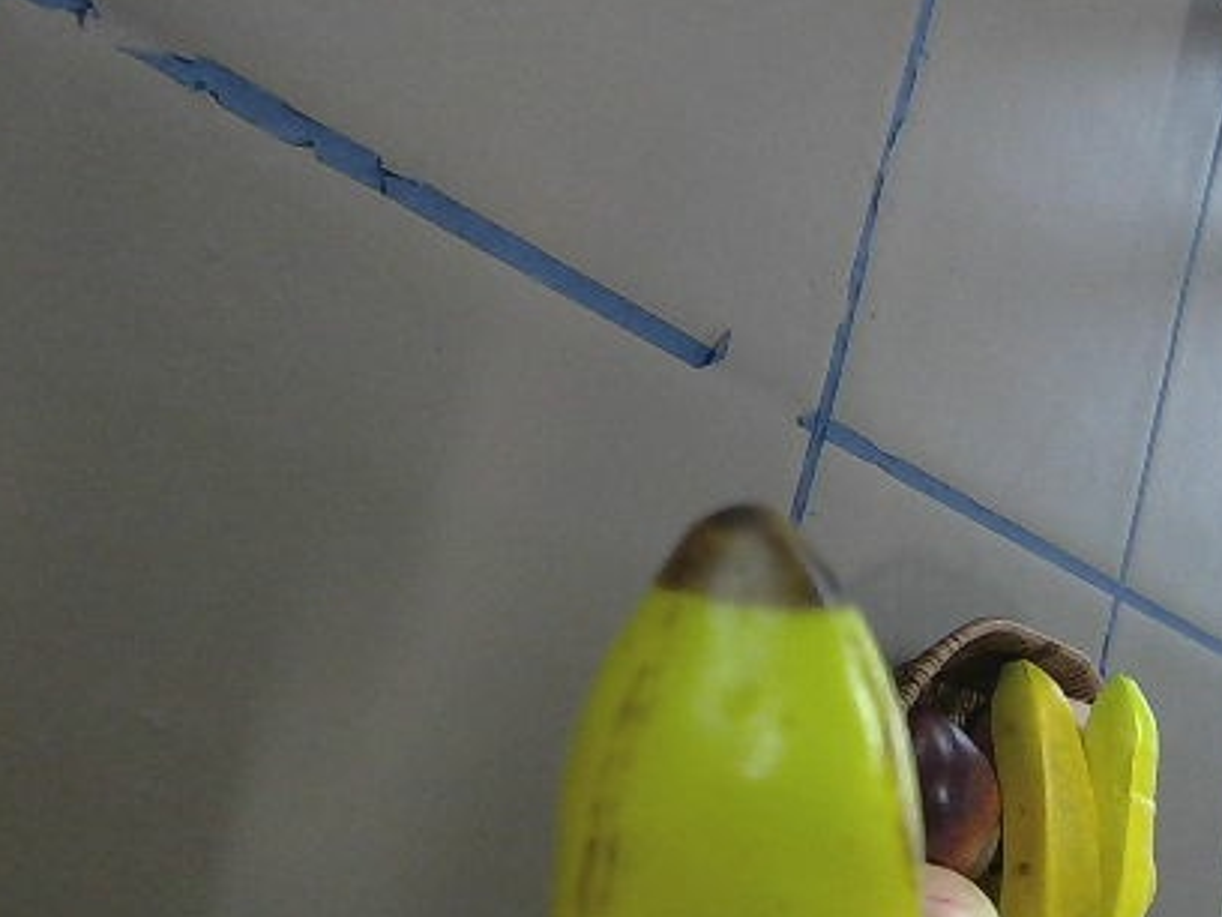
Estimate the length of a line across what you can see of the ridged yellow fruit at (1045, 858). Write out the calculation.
Actual size ≈ 4.1 cm
Endpoints: (1005, 857), (1098, 861)
Apparent size = √((1098 - 1005)² + (861 - 857)²) = 93 px
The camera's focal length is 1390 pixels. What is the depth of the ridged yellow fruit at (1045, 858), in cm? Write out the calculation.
Distance from the camera = focal length × actual size / apparent size = 1390 × 4.1 / 93 = 61.3 cm
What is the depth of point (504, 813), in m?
0.477
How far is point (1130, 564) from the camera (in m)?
0.905
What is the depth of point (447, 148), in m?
0.424
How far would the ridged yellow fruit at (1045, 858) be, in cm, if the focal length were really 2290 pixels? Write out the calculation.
Distance from the camera = focal length × actual size / apparent size = 2290 × 4.1 / 93 = 101.0 cm
